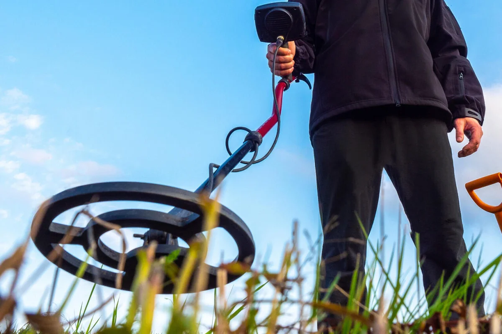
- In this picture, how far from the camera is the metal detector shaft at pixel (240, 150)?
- The depth is 8.9 feet.
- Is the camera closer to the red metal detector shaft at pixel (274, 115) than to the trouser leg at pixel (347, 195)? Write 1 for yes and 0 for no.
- 0
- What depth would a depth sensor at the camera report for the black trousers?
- The black trousers sits about 8.2 feet away.
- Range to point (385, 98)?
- 8.3 feet from the camera.
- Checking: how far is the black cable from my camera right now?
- It's 9.0 feet away.
